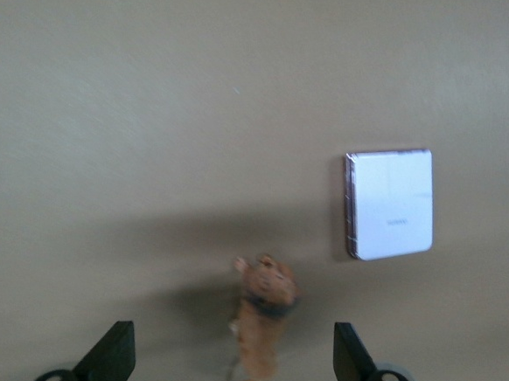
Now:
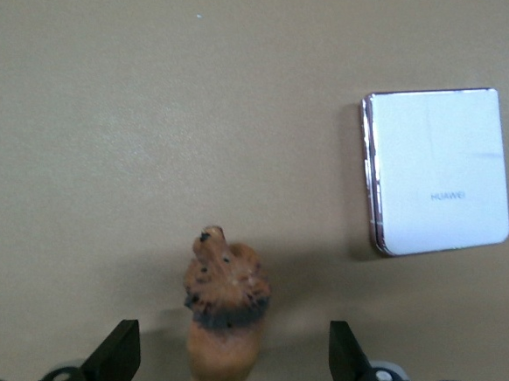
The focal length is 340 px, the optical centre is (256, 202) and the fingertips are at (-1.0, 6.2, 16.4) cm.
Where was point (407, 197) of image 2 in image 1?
[373, 223]
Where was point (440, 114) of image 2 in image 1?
[395, 168]
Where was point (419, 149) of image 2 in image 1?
[381, 192]
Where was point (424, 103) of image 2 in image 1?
[386, 160]
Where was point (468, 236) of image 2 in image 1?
[408, 247]
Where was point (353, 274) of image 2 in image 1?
[334, 271]
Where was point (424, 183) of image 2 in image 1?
[383, 214]
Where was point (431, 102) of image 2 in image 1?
[390, 160]
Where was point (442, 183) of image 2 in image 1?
[394, 213]
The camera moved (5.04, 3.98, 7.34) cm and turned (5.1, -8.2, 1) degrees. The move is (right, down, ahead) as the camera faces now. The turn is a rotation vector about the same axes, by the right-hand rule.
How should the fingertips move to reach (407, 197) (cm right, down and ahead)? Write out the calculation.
In image 1: (373, 223)
Lens distortion: small
Corrected for the turn = (373, 223) rotated by (-5.1, 8.2, -1) degrees = (433, 253)
Parallax in y = 253 - 197 = 56 px
Pixels from centre = 253 - 202 = 51 px
Depth = (focal length × move down - pixels from centre × move ahead) / parallax = (340 × 3.98 - 51 × 7.34) / 56 = (1353.2 - 374.34) / 56 = 978.86 / 56 = 17.5 cm
Right of the camera = (x - centre x) × depth / focal length = (407 - 256) × 17.5 / 340 = 7.8 cm
Down from the camera = (y - centre y) × depth / focal length = (197 - 202) × 17.5 / 340 = -0.3 cm
Offset = (right, down, depth) - fingertips = (7.8, -0.3, 17.5) - (-1.0, 6.2, 16.4) = (8.8, -6.5, 1.1) cm
Between the fingers? no
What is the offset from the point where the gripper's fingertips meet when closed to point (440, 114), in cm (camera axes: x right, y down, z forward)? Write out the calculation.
In image 1: (395, 168)
Lens distortion: small
Corrected for the turn = (395, 168) rotated by (-5.1, 8.2, -1) degrees = (454, 194)
Parallax in y = 194 - 114 = 80 px
Pixels from centre = 194 - 202 = -8 px
Depth = (focal length × move down - pixels from centre × move ahead) / parallax = (340 × 3.98 - (-8) × 7.34) / 80 = (1353.2 - (-58.72)) / 80 = 1411.92 / 80 = 17.6 cm
Right of the camera = (x - centre x) × depth / focal length = (440 - 256) × 17.6 / 340 = 9.5 cm
Down from the camera = (y - centre y) × depth / focal length = (114 - 202) × 17.6 / 340 = -4.6 cm
Offset = (right, down, depth) - fingertips = (9.5, -4.6, 17.6) - (-1.0, 6.2, 16.4) = (10.5, -10.8, 1.2) cm
Between the fingers? no
